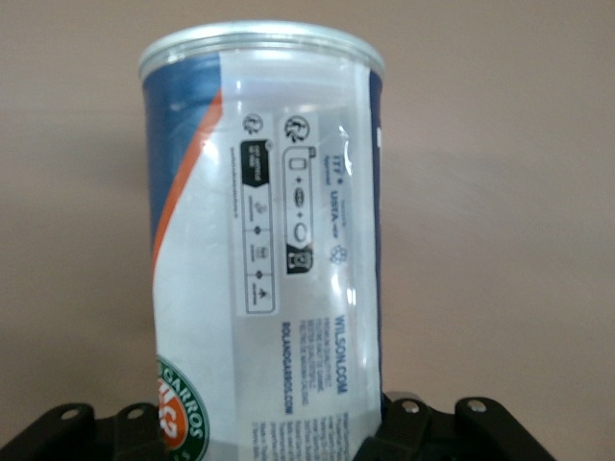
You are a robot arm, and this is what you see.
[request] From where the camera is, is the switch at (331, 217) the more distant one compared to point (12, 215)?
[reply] I can't see the switch here.
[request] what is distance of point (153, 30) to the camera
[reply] 0.222 metres
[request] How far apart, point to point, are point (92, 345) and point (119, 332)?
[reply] 0.022 metres
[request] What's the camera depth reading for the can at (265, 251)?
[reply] 0.087 metres
